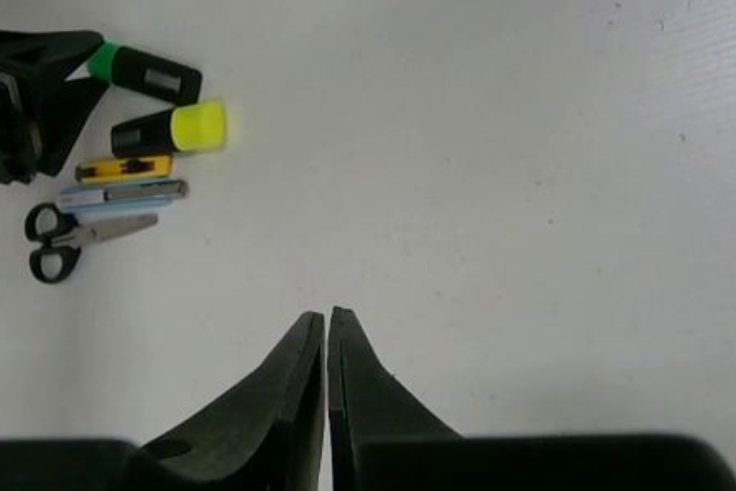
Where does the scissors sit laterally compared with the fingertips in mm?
232 left

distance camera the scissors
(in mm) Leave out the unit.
512

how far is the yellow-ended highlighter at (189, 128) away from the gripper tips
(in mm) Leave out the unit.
270

